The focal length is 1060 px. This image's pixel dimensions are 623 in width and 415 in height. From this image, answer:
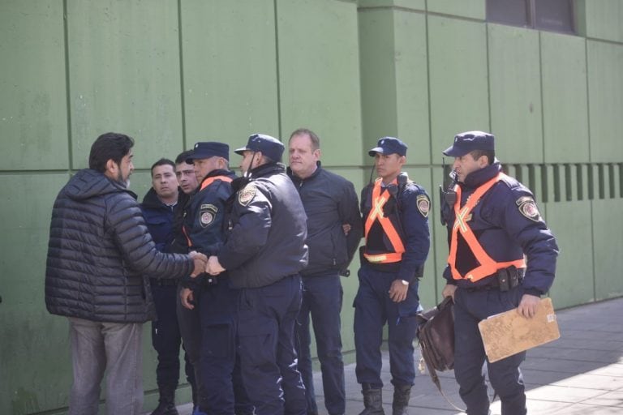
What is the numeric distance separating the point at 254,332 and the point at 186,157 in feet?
6.19

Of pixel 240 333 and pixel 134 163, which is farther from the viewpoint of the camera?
pixel 134 163

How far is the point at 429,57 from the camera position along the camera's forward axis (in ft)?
37.2

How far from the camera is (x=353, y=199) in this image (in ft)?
26.1

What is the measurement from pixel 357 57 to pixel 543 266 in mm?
4947

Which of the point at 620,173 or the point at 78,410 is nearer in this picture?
the point at 78,410

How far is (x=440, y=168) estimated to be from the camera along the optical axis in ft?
37.5

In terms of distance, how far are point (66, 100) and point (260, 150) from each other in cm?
179

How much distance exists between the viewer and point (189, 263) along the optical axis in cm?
693

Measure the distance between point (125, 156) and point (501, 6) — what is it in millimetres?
7425

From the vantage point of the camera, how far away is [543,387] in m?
8.77

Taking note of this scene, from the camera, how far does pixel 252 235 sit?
6543 millimetres

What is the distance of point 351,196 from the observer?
7941mm

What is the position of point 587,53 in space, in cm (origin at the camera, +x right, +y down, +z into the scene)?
(372, -207, 1429)

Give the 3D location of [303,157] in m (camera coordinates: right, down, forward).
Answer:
(-0.06, -0.36, 7.73)

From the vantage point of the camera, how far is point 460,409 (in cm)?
734

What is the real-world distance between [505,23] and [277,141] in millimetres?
6592

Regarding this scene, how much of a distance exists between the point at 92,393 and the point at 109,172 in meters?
1.39

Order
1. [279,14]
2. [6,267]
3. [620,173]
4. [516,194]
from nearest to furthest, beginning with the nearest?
[516,194] → [6,267] → [279,14] → [620,173]

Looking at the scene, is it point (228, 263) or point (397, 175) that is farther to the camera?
point (397, 175)

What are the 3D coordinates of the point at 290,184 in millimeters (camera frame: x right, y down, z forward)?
(-142, -153, 7012)

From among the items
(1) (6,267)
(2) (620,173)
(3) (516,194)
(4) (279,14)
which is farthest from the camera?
(2) (620,173)

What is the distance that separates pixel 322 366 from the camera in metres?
7.73
